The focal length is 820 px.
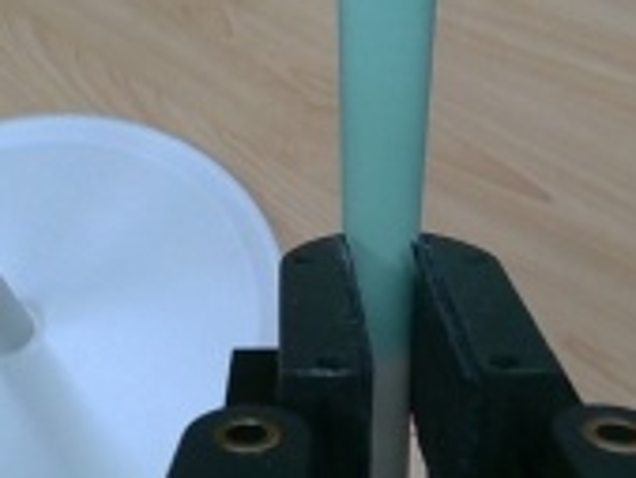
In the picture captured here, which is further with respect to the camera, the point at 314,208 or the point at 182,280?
the point at 314,208

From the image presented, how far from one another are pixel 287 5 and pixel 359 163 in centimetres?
33.0

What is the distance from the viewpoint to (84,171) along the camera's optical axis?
341mm

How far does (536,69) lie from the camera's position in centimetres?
37.5

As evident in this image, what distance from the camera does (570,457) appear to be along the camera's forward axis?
6.6cm

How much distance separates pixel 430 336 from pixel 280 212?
0.818 feet

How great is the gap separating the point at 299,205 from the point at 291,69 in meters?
0.078

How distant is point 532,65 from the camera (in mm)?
376

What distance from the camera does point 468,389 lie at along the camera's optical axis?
0.248ft

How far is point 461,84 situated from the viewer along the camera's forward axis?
37.2cm

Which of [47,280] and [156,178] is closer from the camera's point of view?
[47,280]

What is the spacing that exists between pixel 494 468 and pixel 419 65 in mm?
43

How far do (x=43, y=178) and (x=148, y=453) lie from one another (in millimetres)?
131

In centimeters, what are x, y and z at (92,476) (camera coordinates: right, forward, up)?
(-7.5, 27.1, -7.9)

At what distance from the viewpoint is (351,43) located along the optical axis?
89mm

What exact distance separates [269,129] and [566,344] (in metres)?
0.155

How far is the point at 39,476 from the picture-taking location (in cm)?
27.1

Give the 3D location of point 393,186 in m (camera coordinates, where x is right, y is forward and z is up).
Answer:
(0.009, 0.094, 0.006)

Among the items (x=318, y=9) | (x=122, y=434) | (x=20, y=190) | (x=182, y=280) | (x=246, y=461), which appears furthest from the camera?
(x=318, y=9)

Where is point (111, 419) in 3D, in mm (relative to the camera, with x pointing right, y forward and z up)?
(-72, 281, -62)

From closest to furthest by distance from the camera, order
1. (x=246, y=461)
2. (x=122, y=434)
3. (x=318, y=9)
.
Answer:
(x=246, y=461) < (x=122, y=434) < (x=318, y=9)

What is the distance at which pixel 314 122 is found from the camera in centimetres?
36.3

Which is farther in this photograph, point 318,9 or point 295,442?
point 318,9
